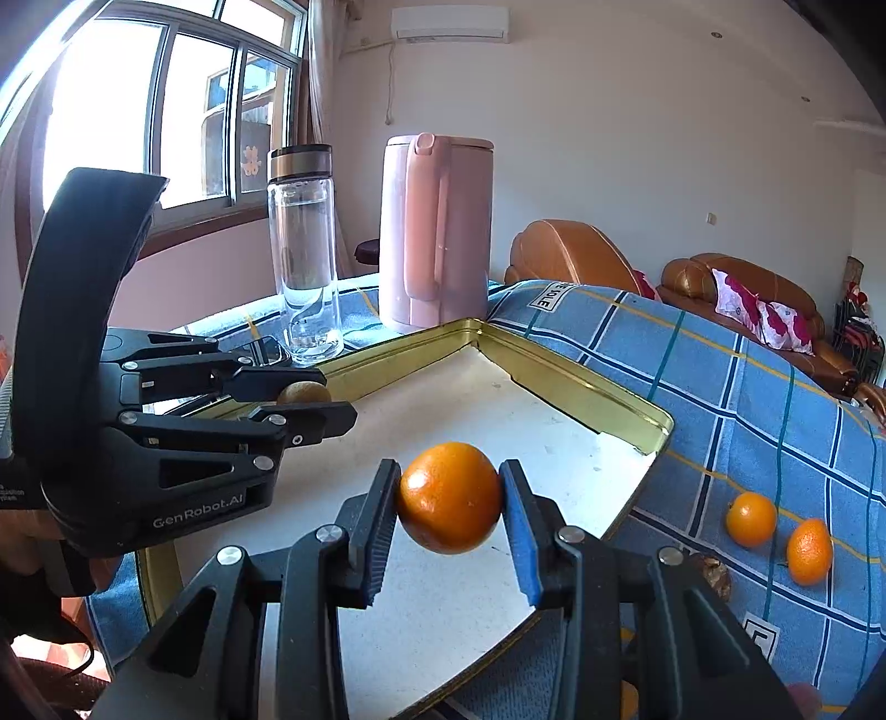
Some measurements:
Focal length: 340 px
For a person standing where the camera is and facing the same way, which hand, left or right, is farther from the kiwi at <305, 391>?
right
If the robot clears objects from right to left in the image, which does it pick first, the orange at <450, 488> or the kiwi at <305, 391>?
the orange
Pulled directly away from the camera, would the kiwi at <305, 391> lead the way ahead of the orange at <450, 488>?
yes
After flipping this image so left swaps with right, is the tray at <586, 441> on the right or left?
left
